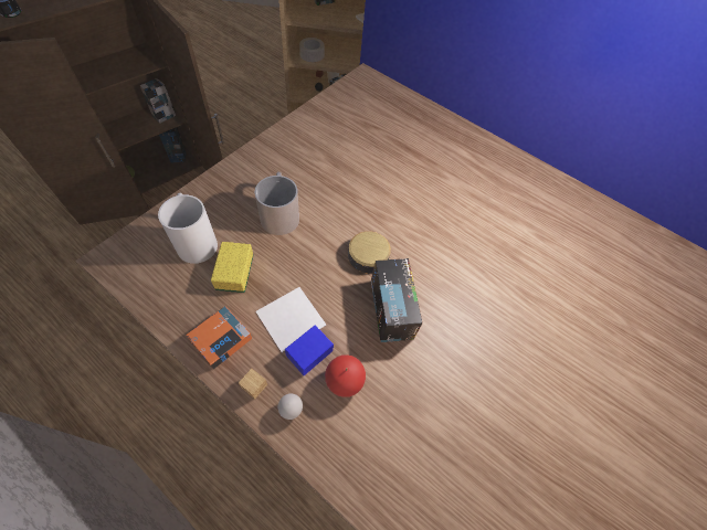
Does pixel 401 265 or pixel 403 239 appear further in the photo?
pixel 403 239

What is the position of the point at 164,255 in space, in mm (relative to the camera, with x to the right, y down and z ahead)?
(-378, -19, 817)

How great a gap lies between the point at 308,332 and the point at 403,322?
0.166 metres

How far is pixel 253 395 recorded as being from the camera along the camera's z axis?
0.669 meters

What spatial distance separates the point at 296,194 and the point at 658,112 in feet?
2.407

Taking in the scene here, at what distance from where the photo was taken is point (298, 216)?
2.850 ft

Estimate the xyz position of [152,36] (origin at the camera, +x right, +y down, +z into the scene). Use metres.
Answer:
(-0.808, -0.919, 1.651)

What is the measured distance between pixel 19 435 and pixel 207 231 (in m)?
0.609

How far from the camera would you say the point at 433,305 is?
0.803 meters

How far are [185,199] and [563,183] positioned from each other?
0.866 m

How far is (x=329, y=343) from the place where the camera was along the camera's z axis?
708 mm

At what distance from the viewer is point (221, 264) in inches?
30.36

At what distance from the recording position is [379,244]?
0.826m

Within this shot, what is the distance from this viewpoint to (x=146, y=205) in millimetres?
1959

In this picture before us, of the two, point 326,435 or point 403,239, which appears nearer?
point 326,435

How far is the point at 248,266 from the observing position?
31.16 inches

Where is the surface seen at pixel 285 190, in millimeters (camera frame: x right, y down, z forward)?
(-143, -156, 859)

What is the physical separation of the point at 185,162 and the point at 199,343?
69.11 inches

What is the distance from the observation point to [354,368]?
0.664 metres

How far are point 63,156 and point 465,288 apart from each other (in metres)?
1.654

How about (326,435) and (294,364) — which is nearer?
(326,435)
